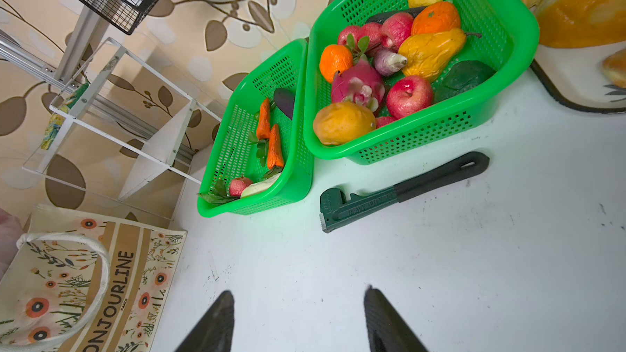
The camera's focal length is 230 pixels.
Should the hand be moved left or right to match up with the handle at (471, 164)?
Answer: right
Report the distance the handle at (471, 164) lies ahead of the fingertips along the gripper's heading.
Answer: approx. 185 millimeters
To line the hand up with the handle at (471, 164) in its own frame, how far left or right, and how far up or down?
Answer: right: 204 millimeters and down: 31 millimeters
